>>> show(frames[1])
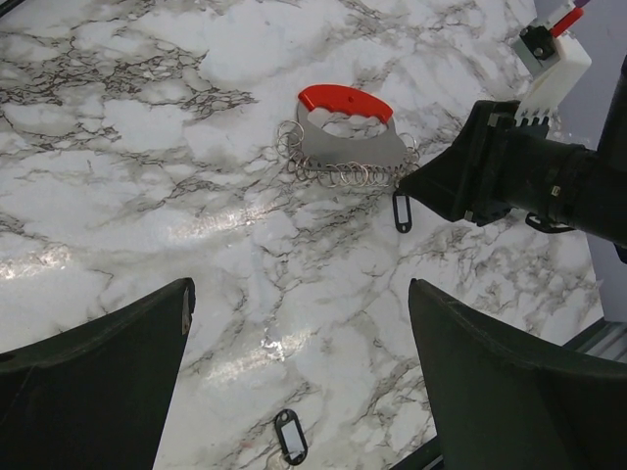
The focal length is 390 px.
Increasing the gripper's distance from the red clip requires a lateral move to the left.
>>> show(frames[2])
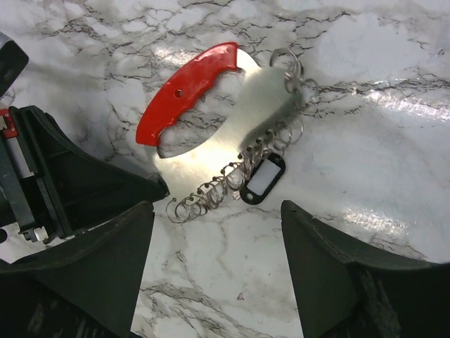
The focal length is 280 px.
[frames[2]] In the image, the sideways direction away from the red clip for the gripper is right.
